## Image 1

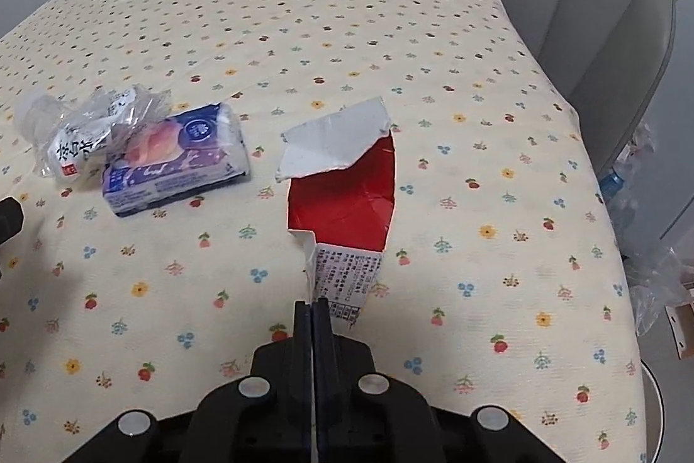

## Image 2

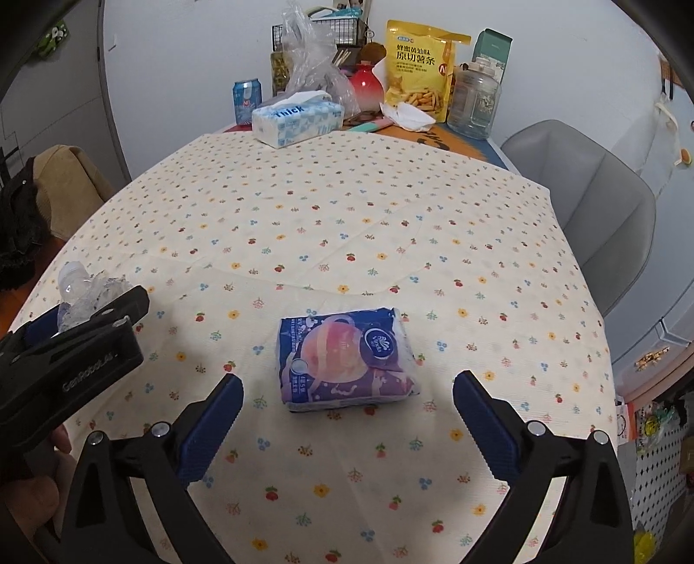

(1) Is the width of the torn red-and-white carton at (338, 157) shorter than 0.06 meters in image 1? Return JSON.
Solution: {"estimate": true}
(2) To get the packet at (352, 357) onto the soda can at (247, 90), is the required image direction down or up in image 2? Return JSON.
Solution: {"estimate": "up"}
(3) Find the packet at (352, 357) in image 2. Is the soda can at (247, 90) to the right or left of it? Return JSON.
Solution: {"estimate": "left"}
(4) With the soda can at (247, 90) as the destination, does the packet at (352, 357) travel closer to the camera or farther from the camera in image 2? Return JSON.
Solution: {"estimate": "farther"}
